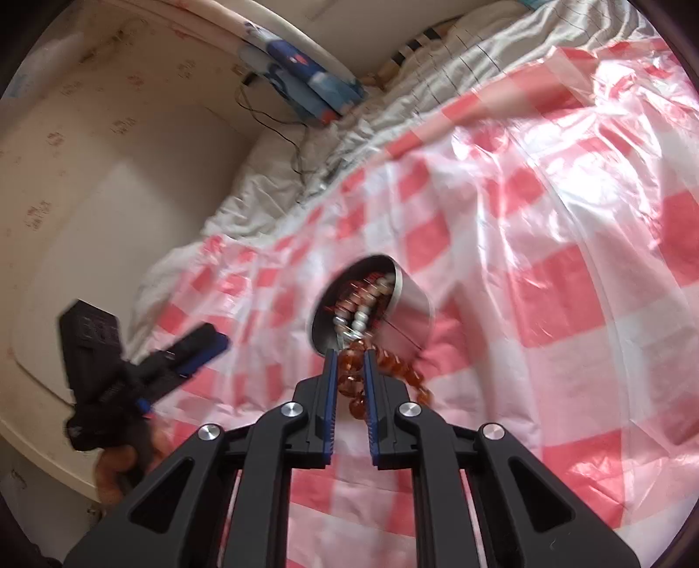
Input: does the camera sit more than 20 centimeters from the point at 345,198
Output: yes
